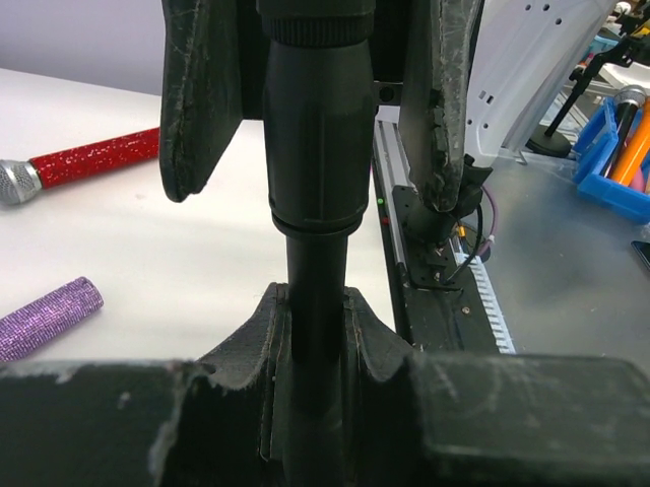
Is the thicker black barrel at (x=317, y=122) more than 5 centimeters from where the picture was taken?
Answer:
Yes
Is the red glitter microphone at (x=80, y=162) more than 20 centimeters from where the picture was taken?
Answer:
Yes
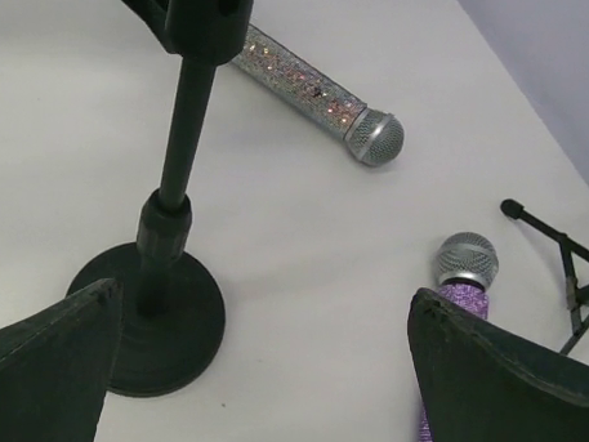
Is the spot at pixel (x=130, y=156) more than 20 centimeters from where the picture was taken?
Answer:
Yes
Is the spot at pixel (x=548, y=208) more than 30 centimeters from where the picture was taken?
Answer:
Yes
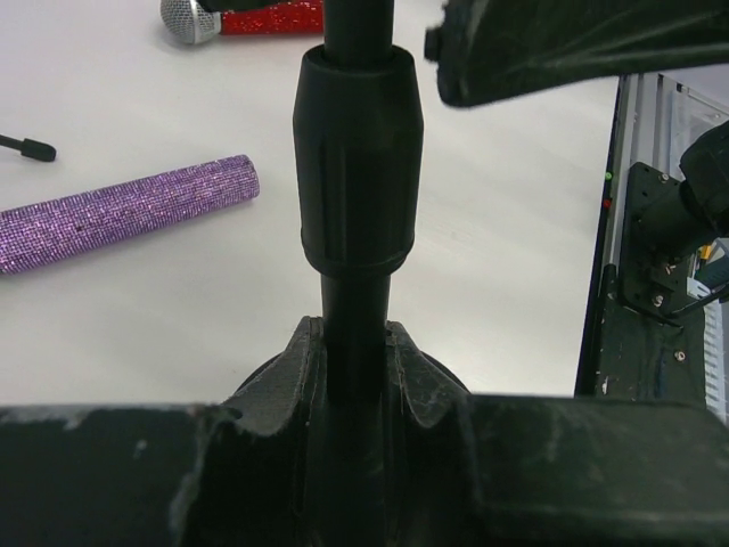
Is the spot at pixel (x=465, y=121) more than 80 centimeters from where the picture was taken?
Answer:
No
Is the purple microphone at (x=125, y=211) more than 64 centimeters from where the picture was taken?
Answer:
No
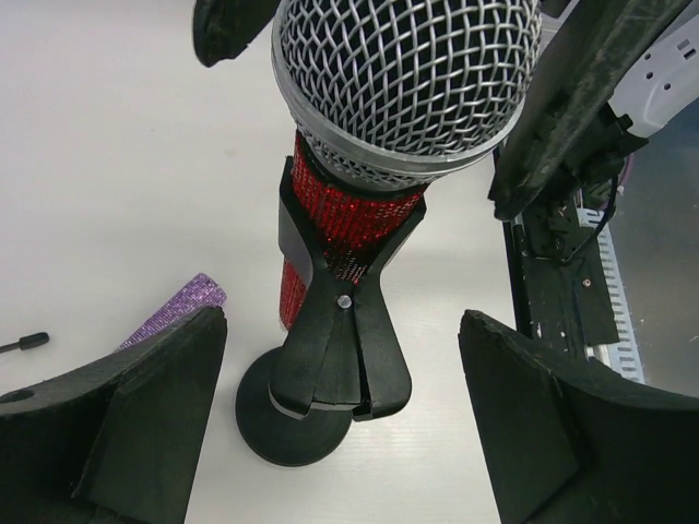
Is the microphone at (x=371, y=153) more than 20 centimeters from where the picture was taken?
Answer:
No
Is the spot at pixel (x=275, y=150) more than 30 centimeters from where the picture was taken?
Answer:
Yes
